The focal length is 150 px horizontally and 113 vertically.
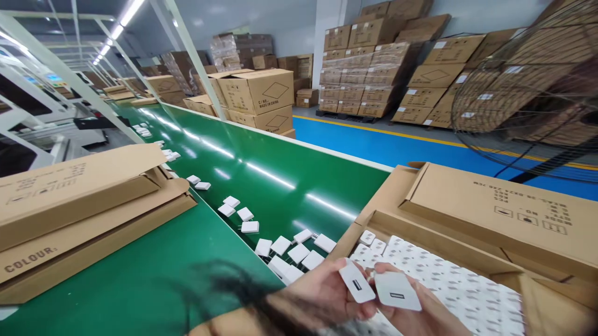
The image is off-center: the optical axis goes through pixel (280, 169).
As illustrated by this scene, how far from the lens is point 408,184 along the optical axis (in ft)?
1.673

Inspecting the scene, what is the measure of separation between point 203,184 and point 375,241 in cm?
63.2

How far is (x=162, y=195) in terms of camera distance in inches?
15.75

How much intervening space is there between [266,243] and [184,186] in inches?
12.64

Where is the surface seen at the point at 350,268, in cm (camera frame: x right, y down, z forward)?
(8.5, 16.0, 18.1)

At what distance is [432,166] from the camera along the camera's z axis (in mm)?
496

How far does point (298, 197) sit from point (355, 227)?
1.227 metres

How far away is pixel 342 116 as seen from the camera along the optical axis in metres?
2.478

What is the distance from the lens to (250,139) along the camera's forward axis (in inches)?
50.82

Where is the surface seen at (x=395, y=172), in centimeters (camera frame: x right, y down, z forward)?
(43.6, 1.7, 56.0)

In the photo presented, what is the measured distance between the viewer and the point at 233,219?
0.500 meters

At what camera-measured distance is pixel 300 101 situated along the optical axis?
3089mm

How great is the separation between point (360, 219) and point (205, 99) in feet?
6.200

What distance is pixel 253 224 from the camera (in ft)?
1.490

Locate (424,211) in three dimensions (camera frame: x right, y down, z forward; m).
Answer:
(0.377, 0.147, 0.386)

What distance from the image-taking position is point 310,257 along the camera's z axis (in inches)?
14.37
